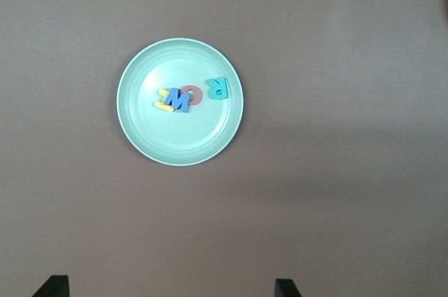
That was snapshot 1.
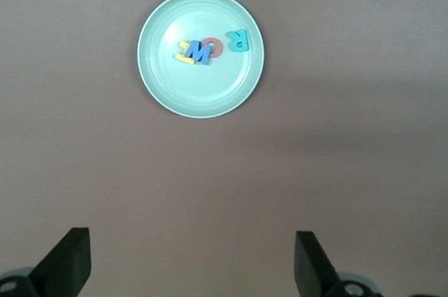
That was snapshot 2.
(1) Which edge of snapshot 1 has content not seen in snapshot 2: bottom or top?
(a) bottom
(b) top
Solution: b
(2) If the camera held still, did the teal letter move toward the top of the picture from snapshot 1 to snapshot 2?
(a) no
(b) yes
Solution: b
